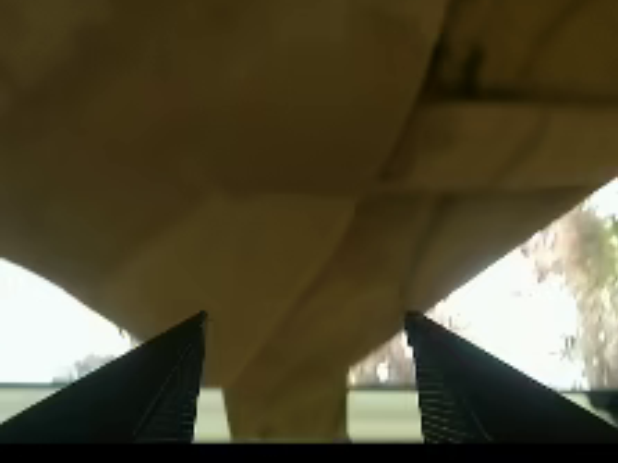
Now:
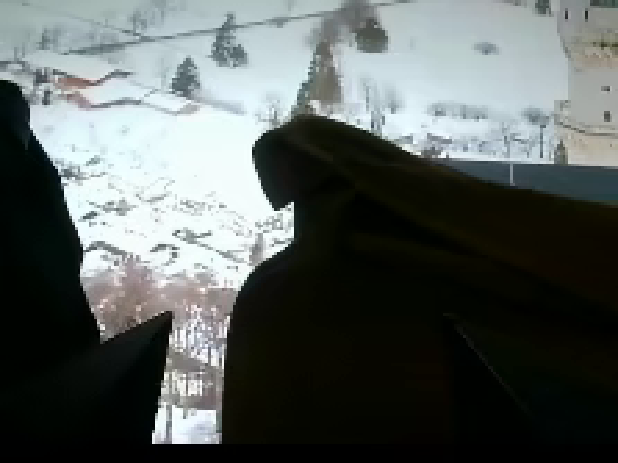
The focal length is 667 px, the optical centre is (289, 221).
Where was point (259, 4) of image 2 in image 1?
out of view
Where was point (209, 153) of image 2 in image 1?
out of view
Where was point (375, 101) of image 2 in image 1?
out of view
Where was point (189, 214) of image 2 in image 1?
out of view
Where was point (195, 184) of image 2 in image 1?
out of view
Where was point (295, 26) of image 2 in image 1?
out of view
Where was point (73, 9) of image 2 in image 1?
out of view
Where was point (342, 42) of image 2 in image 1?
out of view
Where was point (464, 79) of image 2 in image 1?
out of view
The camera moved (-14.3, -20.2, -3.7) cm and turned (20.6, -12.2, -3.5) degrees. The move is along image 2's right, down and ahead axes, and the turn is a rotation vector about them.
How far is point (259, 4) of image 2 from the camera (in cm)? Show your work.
Match in image 1: out of view, so can't triangulate
Depth by eye ≈ 46.0 cm
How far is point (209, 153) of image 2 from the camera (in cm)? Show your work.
Match in image 1: out of view, so can't triangulate
Depth by eye ≈ 43.5 cm
